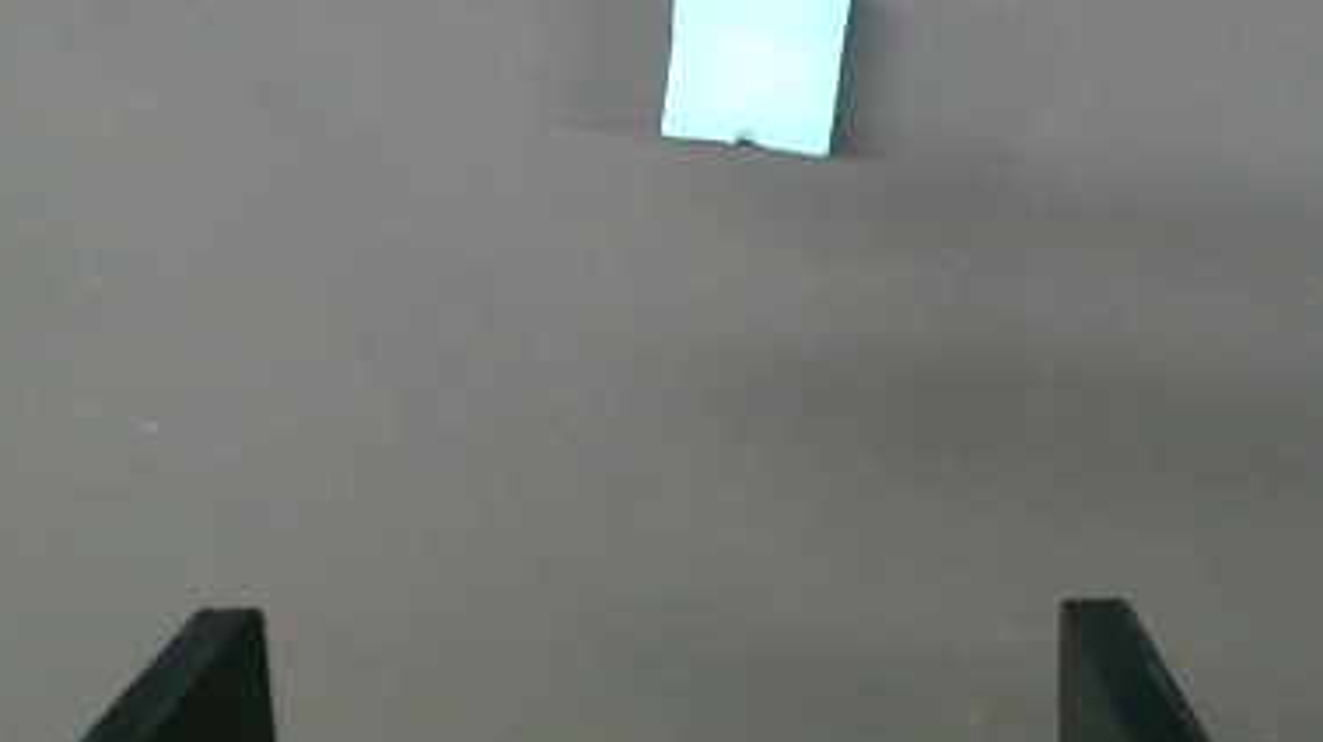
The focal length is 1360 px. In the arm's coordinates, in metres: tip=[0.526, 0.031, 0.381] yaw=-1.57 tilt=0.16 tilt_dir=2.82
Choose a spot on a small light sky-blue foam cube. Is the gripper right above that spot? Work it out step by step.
Small light sky-blue foam cube: at (757, 50)
Where the gripper would land: (776, 121)
Gap right in the picture ~ -0.006 m
Gap up in the picture ~ 0.027 m
Picture right, in the arm's axes = (cos(yaw), sin(yaw)) = (cos(-1.57), sin(-1.57)) = (0.001, -1.000)
Picture up, in the arm's axes = (-sin(yaw), cos(yaw)) = (1.000, 0.001)
Move = gap right * picture right + gap up * picture up = -0.006 * (0.001, -1.000) + 0.027 * (1.000, 0.001) = (0.027, 0.006) m
Goal = tip + move = (0.526, 0.031) + (0.027, 0.006) = (0.553, 0.037) m
Length of the move = sqrt(0.027**2 + 0.006**2) = 0.028 m
Lined up (within 0.02 m)? 0.028 >= 0.02, so no
